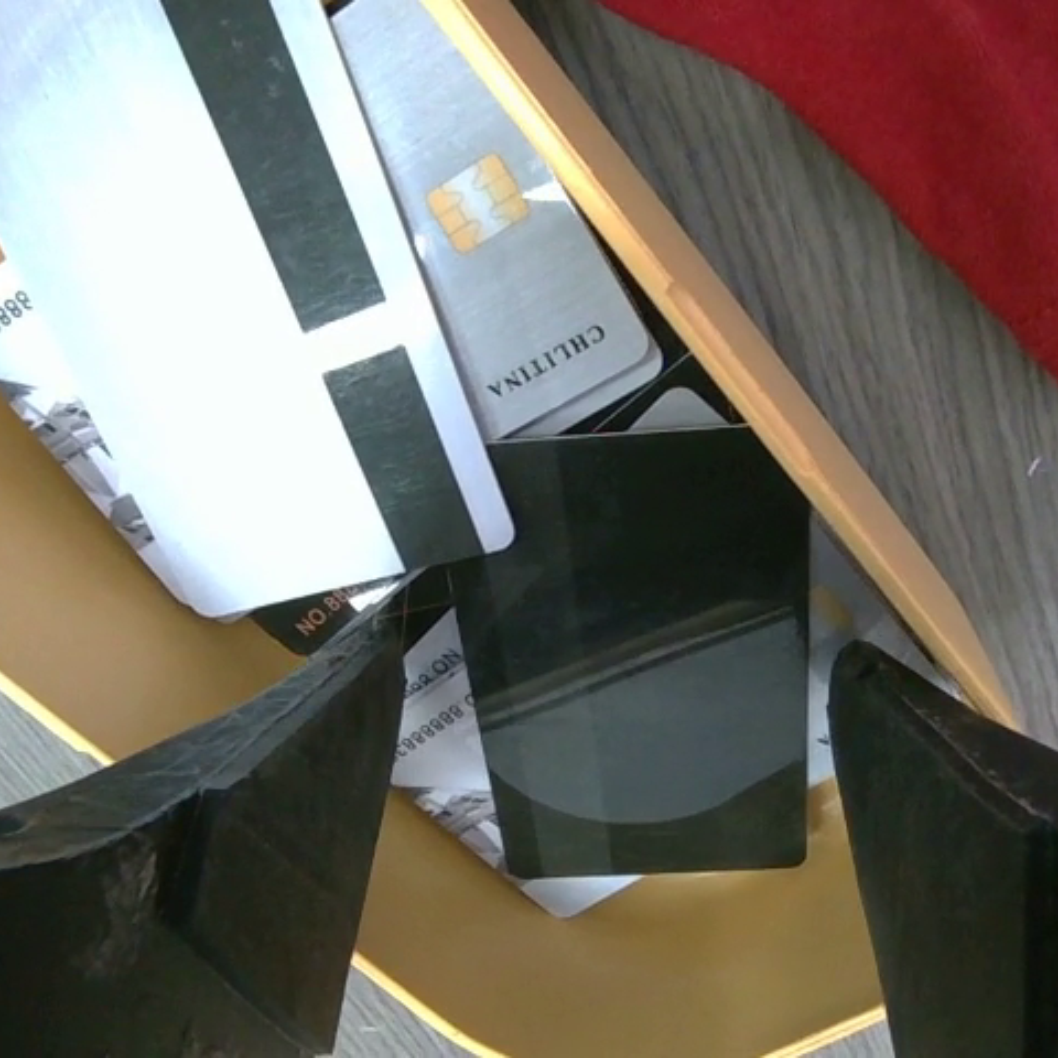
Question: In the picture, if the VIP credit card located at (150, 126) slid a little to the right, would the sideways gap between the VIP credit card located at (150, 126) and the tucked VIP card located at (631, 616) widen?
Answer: no

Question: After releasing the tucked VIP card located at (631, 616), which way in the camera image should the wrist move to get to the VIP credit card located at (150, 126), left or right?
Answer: left

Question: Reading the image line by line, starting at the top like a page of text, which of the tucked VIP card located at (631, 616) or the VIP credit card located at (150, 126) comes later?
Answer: the tucked VIP card

